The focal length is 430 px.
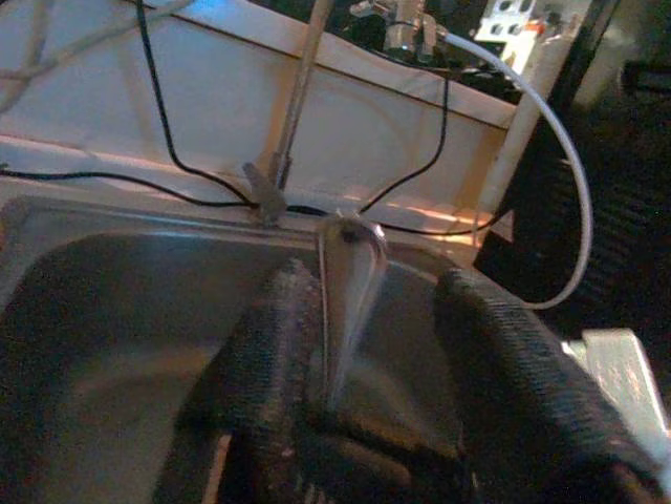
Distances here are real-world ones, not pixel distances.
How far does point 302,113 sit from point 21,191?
30.5 centimetres

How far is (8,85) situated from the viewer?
0.39 metres

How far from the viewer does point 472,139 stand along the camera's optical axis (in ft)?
2.09

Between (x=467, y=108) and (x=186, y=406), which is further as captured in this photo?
(x=467, y=108)

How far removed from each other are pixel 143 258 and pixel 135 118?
0.15m

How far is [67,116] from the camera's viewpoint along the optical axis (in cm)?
42.1

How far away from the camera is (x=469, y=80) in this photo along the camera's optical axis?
57.6cm

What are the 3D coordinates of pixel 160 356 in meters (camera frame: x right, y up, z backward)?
(-0.198, -0.116, -0.470)

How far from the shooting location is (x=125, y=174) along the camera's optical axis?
0.47 m

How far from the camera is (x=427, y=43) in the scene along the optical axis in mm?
297

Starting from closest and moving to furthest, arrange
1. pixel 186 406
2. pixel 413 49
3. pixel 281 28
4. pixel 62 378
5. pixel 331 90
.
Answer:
1. pixel 186 406
2. pixel 413 49
3. pixel 62 378
4. pixel 281 28
5. pixel 331 90

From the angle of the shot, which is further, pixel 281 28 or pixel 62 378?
pixel 281 28

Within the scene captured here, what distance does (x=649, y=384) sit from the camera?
0.357ft

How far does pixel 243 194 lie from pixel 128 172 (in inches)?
5.09

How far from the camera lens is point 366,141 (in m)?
0.57

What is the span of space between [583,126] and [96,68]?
20.35 inches

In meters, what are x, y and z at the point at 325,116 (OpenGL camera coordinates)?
(-0.017, 0.171, -0.533)

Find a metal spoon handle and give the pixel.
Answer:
(347,305)
